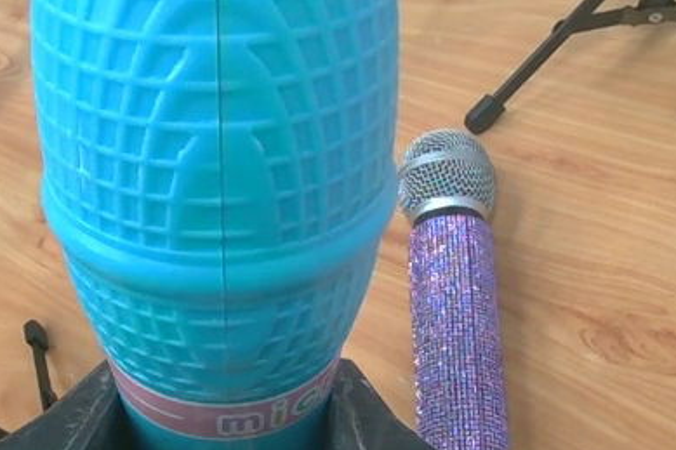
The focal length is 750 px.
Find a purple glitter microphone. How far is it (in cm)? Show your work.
Pixel: (456, 343)
Opposite edges: (410, 317), (498, 312)
Size in the image = √((498 − 410)² + (317 − 312)²) = 88 px
Real size ≈ 3.9 cm
Depth = focal length × real size / size in the image = 750 × 3.9 / 88 = 33.2 cm
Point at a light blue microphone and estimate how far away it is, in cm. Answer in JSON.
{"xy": [216, 169], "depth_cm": 7.4}
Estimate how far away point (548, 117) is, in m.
0.411
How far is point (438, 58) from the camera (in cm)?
46.3
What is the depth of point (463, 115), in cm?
43.4
